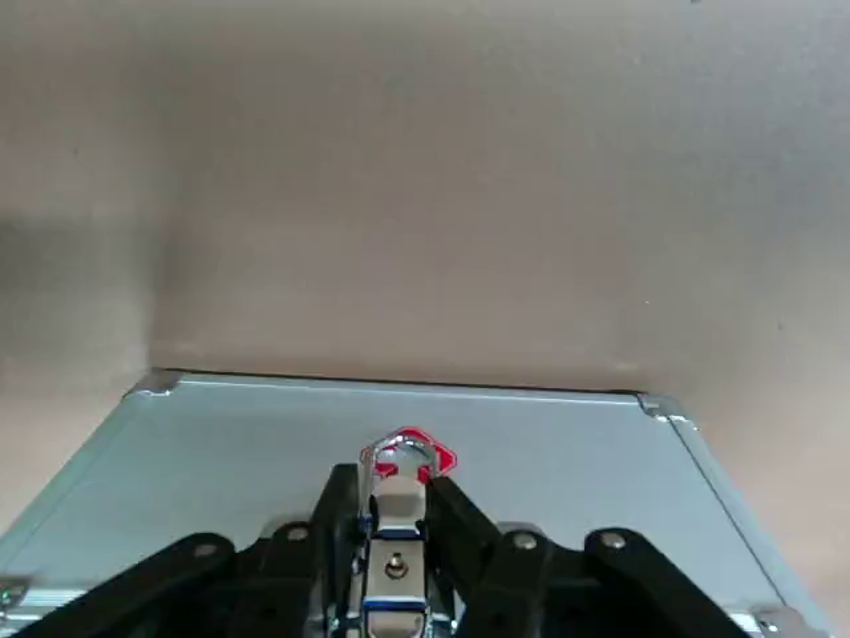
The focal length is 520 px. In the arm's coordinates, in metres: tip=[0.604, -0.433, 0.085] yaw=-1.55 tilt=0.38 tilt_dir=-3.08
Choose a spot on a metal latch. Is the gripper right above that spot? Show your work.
Metal latch: pixel (396, 565)
Where the gripper would land: (400, 493)
Gap right in the picture ~ 0.000 m
Gap up in the picture ~ -0.003 m
Picture right, in the arm's axes = (cos(yaw), sin(yaw)) = (cos(-1.55), sin(-1.55)) = (0.021, -1.000)
Picture up, in the arm's axes = (-sin(yaw), cos(yaw)) = (1.000, 0.021)
Move = gap right * picture right + gap up * picture up = 0.000 * (0.021, -1.000) + (-0.003) * (1.000, 0.021) = (-0.003, 0.000) m
Goal = tip + move = (0.604, -0.433) + (-0.003, 0.000) = (0.601, -0.433) m
Length of the move = sqrt((-0.003)**2 + 0.000**2) = 0.003 m
Lined up (within 0.02 m)? 0.003 < 0.02, so yes
